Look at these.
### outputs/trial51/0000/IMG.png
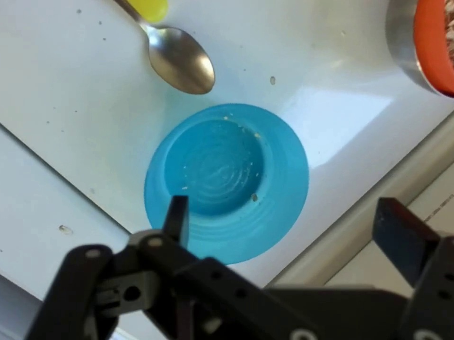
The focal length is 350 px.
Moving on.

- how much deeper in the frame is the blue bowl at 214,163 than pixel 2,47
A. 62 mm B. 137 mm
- A. 62 mm
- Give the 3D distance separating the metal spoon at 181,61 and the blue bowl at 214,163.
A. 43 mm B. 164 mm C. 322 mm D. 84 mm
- D. 84 mm
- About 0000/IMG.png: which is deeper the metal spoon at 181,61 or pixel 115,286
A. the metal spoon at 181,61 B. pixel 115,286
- A. the metal spoon at 181,61
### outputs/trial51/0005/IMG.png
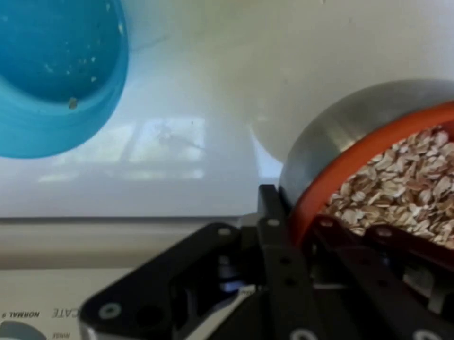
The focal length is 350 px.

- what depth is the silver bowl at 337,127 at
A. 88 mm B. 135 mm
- B. 135 mm
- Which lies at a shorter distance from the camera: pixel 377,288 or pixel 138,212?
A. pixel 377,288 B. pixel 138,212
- A. pixel 377,288
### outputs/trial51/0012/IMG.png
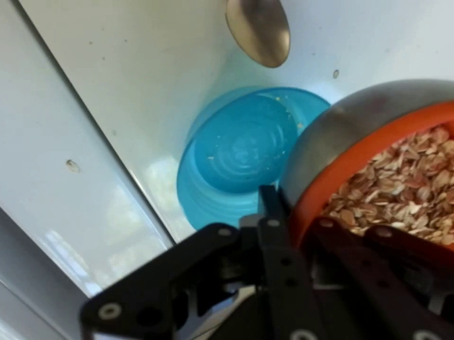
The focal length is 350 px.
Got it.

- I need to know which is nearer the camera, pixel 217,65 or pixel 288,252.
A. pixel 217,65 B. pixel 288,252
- B. pixel 288,252
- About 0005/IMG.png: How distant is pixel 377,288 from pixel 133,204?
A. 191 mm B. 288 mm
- A. 191 mm
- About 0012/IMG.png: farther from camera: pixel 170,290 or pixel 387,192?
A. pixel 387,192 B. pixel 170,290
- A. pixel 387,192
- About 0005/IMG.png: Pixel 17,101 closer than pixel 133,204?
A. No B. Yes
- B. Yes
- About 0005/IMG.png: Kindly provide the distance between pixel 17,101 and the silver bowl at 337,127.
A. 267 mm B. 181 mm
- B. 181 mm
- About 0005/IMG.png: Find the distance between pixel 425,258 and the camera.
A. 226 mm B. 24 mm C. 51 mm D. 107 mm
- D. 107 mm
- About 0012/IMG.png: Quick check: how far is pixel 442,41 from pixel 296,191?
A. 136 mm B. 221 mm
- B. 221 mm
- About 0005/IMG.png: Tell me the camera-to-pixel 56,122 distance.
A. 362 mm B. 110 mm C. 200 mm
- C. 200 mm
